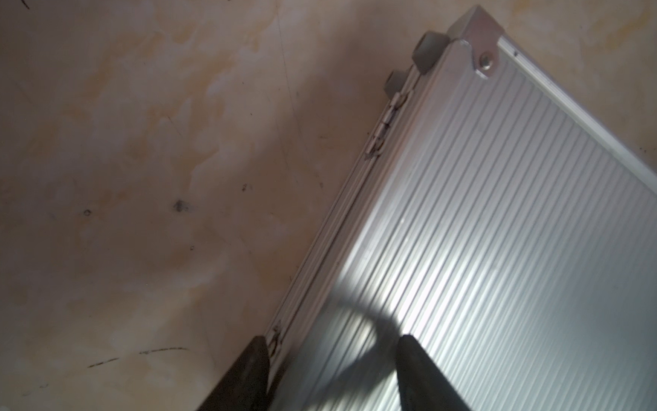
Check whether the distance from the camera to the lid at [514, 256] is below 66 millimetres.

no

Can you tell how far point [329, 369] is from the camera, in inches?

About 3.5 inches from the camera.

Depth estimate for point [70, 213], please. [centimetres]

It's about 12.5 centimetres away.

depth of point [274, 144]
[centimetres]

Estimated at 14.3 centimetres.

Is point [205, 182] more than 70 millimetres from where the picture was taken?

yes

